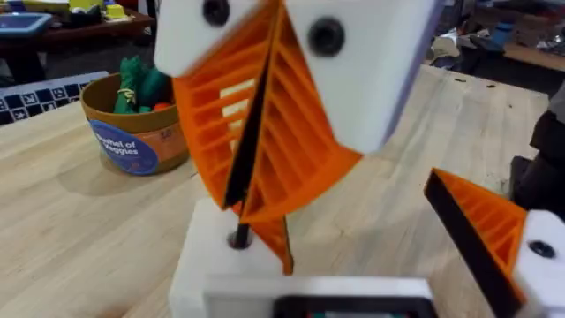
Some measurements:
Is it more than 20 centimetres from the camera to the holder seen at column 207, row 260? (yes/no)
No.

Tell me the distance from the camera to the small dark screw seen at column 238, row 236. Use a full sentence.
Measured from the camera, the small dark screw seen at column 238, row 236 is 15.6 centimetres away.

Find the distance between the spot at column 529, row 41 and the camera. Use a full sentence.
Seen from the camera, the spot at column 529, row 41 lies at a depth of 156.1 centimetres.

